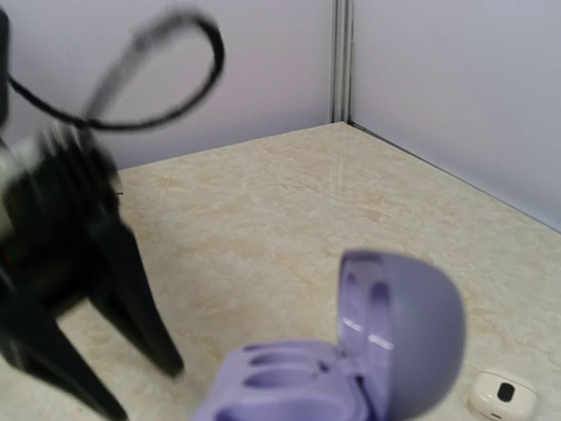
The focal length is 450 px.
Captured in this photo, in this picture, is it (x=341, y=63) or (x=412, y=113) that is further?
(x=341, y=63)

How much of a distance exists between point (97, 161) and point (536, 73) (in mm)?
602

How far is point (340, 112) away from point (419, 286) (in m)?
0.918

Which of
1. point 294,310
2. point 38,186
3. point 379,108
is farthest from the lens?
point 379,108

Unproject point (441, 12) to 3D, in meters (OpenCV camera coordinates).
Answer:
(0.266, -0.319, 0.662)

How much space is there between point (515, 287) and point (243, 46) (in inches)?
24.22

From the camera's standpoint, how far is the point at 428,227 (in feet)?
1.849

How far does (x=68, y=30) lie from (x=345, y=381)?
0.726 metres

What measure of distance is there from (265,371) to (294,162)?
0.671 meters

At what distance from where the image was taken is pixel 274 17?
0.808m

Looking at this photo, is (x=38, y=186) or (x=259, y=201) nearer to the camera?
(x=38, y=186)

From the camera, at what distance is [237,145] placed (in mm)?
824

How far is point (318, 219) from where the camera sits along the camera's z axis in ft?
1.929

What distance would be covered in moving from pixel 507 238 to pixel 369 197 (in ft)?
0.654

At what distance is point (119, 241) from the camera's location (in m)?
0.219

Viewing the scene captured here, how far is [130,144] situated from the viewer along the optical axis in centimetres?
77.6

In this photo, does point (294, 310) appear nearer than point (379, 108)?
Yes

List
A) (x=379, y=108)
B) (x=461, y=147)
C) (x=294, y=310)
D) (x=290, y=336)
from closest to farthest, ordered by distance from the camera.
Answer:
(x=290, y=336), (x=294, y=310), (x=461, y=147), (x=379, y=108)

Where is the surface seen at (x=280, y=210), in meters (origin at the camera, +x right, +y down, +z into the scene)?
(0.005, 0.000, 0.608)

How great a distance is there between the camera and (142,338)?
0.227 metres

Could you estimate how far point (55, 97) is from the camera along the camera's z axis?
675 millimetres

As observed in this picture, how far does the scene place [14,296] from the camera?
0.179m

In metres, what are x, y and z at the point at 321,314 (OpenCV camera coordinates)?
(0.044, 0.102, 0.432)
